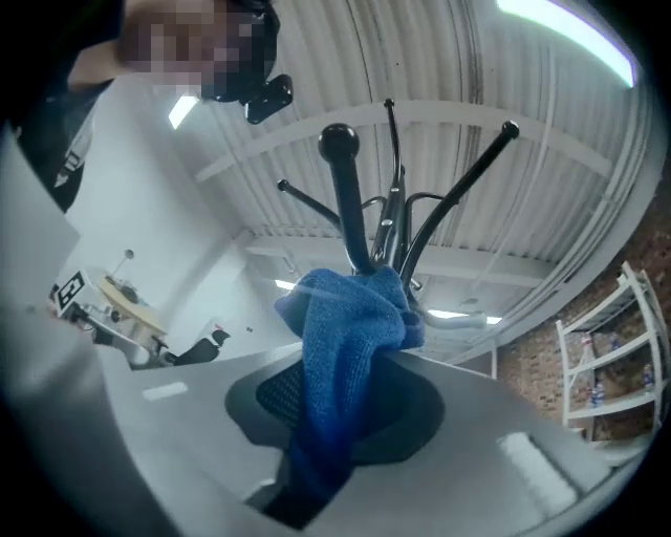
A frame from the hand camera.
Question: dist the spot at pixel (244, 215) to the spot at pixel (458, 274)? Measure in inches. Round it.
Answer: Around 145 in, point to point.

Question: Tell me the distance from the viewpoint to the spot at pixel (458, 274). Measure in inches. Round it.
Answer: Estimated at 66 in.

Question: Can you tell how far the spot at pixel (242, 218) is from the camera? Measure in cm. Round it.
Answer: Approximately 289 cm.

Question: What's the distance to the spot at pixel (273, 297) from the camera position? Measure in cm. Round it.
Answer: Its depth is about 425 cm.

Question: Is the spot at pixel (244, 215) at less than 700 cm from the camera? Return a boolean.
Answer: True

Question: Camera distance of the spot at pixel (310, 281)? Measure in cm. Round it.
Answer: About 9 cm from the camera.

